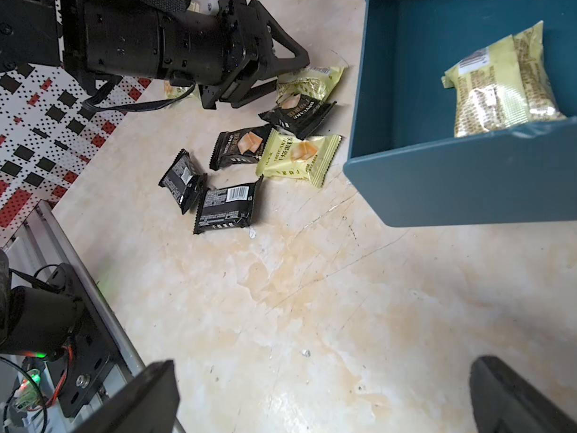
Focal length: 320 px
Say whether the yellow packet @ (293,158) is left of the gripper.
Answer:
Yes.
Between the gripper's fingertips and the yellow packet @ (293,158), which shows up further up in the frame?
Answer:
The yellow packet @ (293,158).
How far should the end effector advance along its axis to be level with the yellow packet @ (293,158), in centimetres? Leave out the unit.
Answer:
23.9
